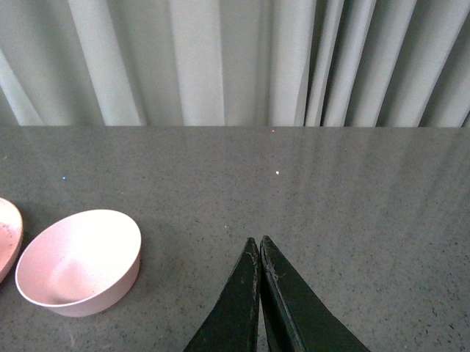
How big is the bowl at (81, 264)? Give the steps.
Physical size ≈ 12.0 cm
Edges: (18, 263), (139, 263)
Size in pixels = 139 - 18 = 121 px
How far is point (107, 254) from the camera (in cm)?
34.4
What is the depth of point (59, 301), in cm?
29.6
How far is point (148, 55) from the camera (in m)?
0.559
